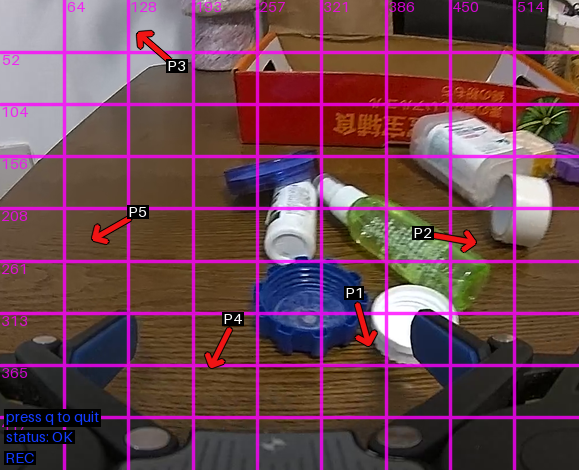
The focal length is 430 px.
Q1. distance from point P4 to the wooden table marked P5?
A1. About 14.0 cm.

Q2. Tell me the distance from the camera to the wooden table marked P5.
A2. About 27.3 cm.

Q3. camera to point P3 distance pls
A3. About 69.9 cm.

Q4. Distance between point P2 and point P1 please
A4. About 11.2 cm.

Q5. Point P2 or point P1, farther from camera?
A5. Point P2.

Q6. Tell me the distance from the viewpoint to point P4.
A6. About 19.1 cm.

